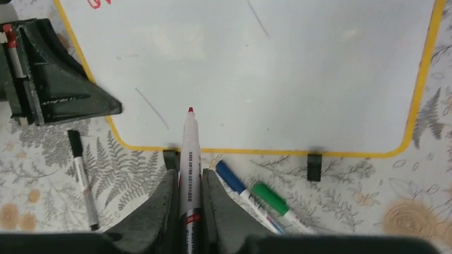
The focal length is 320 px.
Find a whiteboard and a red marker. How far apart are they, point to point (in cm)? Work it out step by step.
Whiteboard: pixel (305, 53), depth ≈ 24.5 cm
Red marker: pixel (189, 153), depth ≈ 14.8 cm
Gap across the image ≈ 11.4 cm
Depth gap = 24.5 - 14.8 = 9.7 cm
Distance = √(gap across the image² + depth gap²) = √(11.4² + 9.7²) = 15.0 cm
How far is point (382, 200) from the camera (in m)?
0.306
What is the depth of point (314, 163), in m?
0.303
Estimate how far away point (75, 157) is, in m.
0.432
